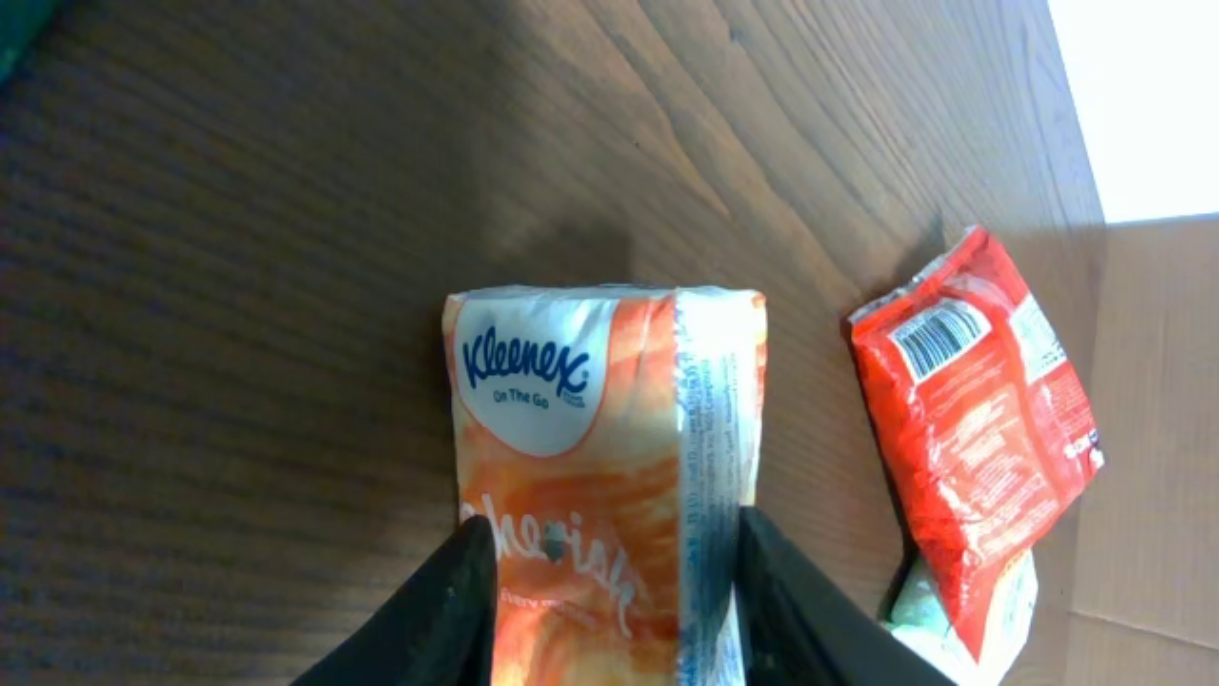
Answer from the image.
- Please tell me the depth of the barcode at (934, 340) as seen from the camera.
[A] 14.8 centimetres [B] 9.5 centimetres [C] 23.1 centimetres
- [C]
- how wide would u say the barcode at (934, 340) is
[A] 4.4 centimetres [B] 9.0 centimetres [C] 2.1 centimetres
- [C]
